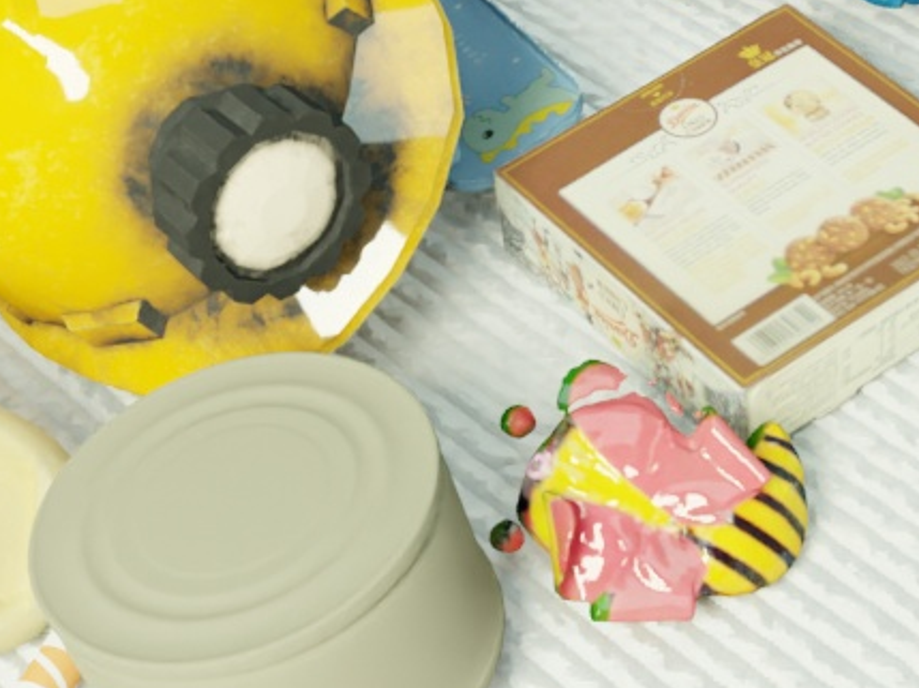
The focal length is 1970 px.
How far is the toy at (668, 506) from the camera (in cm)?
63.1
